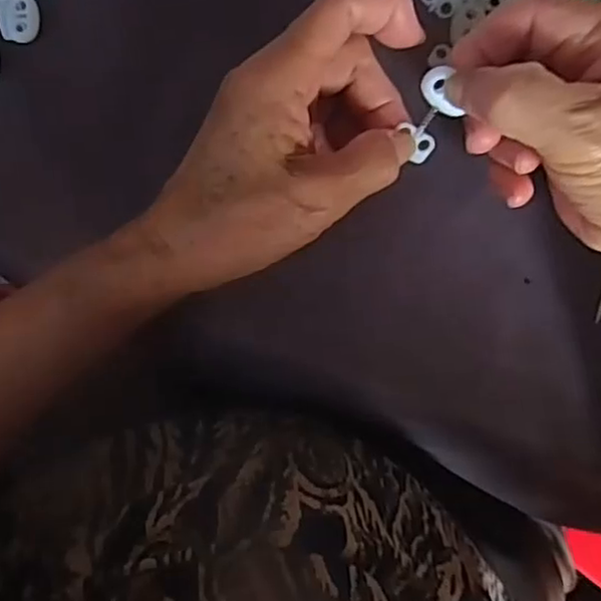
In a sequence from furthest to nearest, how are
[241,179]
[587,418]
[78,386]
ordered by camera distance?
[587,418]
[78,386]
[241,179]

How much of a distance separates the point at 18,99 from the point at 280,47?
14.1cm

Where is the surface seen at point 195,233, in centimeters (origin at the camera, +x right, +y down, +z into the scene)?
(-4.1, -2.5, 23.9)

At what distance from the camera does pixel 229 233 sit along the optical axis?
24.0cm

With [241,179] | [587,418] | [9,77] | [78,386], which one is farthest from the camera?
[587,418]

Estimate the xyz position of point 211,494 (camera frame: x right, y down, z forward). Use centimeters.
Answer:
(-4.4, 8.9, 29.7)

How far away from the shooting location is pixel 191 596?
0.26 metres

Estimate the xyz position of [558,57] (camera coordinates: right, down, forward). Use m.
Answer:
(0.093, -0.092, 0.263)

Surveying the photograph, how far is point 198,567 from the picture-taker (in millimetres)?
269

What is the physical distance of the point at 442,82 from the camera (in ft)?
0.87

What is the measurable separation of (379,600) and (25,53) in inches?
11.46

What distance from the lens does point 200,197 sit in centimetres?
23.8

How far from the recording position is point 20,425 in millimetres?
260

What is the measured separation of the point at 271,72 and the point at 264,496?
7.22 inches

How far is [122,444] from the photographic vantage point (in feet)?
1.10

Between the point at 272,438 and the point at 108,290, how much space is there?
0.13 m

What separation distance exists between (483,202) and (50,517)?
0.856ft

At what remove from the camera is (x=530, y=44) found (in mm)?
264

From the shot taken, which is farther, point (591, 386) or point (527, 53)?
point (591, 386)

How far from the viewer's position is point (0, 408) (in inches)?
9.79

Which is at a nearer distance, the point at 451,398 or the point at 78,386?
the point at 78,386

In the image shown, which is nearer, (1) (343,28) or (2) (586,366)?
(1) (343,28)

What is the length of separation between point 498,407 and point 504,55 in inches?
6.27
